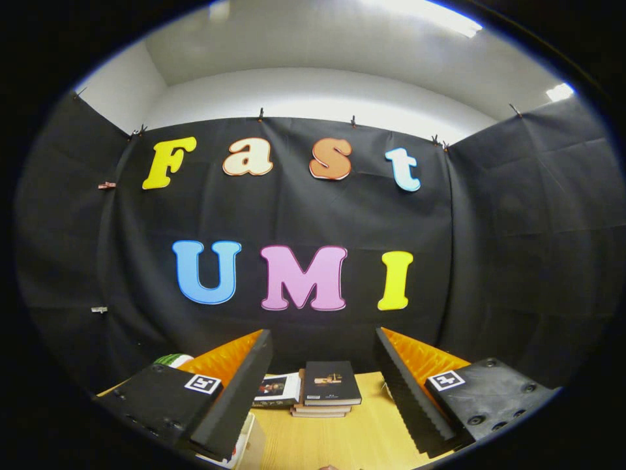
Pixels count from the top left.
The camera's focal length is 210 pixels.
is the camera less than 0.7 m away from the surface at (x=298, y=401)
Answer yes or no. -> Yes
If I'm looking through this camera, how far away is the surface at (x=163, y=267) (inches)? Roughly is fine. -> 33 in
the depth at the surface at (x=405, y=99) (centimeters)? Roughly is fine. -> 120 cm
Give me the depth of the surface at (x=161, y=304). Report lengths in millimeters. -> 779 mm
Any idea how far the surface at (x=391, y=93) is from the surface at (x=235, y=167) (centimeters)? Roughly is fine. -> 131 cm
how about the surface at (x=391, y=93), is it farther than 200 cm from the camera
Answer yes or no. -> No
